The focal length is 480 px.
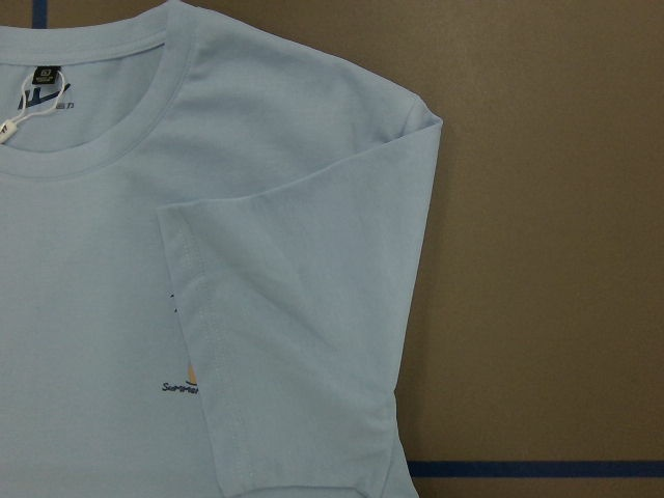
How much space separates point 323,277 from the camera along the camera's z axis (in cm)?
29.3

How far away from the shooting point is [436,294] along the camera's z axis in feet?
0.95

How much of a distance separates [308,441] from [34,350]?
18.1 centimetres

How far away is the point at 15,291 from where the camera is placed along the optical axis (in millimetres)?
303

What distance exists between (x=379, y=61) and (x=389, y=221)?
100 millimetres

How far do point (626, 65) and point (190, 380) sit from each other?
1.071 feet

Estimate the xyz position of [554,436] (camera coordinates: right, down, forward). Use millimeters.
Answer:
(131, 112, 283)

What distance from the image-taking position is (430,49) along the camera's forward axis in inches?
11.63

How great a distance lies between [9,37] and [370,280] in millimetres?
280

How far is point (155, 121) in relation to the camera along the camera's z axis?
30.3cm

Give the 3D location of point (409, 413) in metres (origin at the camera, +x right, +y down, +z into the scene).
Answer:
(0.046, 0.100, 0.290)

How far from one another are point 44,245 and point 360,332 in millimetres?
207

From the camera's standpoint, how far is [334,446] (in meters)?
0.29

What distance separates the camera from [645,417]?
281 mm

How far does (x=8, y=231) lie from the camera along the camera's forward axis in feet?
1.00

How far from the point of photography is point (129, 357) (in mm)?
297

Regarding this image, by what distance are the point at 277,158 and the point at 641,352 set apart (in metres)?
0.25

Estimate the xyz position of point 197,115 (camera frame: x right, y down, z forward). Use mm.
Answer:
(-85, -83, 301)
